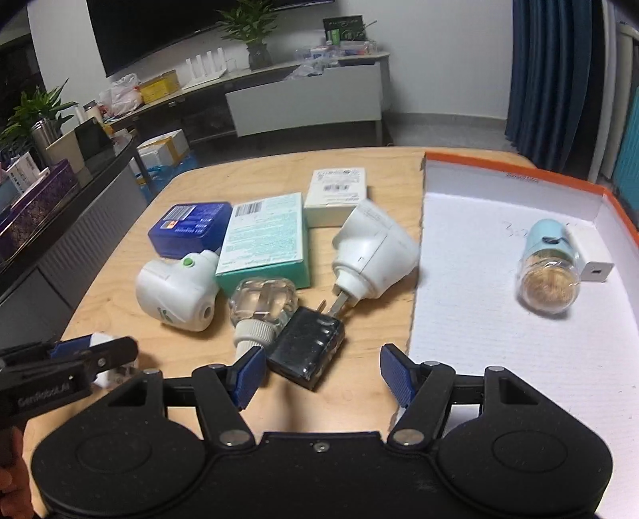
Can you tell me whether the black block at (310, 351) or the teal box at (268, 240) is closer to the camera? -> The nearer one is the black block.
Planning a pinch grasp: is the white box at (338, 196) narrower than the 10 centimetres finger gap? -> yes
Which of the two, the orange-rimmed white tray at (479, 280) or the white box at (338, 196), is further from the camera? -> I'd go with the white box.
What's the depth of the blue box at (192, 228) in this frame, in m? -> I'd say 0.27 metres.
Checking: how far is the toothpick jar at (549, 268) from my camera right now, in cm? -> Looks like 16 centimetres.
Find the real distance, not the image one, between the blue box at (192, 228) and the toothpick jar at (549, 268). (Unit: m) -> I'd say 0.31 metres.
